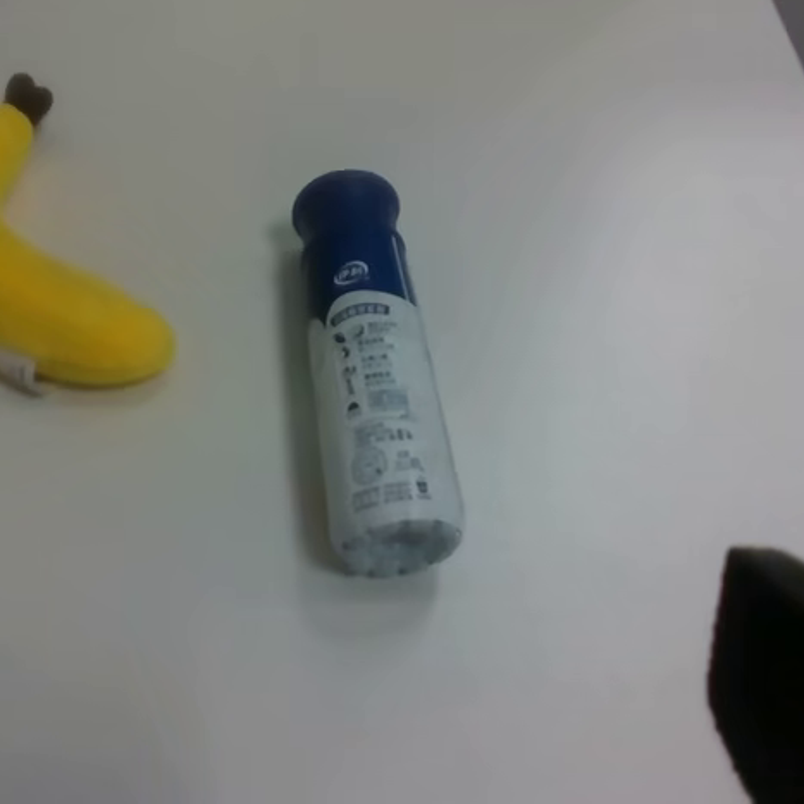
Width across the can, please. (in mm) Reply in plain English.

45 mm wide.

